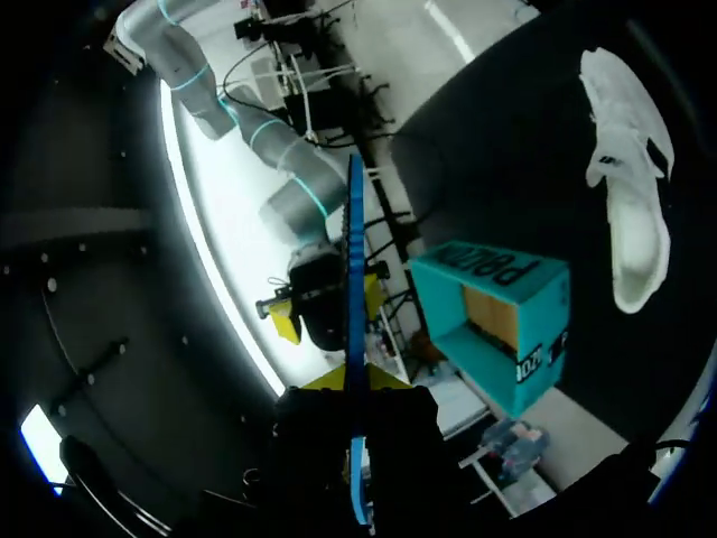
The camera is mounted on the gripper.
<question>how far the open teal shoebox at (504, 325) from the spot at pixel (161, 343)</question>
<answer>They're about 3.09 m apart.</answer>
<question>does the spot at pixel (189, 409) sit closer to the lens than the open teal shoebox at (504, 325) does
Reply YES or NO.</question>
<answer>NO</answer>
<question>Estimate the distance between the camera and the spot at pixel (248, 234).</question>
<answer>Roughly 2.79 m from the viewpoint.</answer>
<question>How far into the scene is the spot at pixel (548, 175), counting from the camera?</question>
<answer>Approximately 0.26 m.</answer>
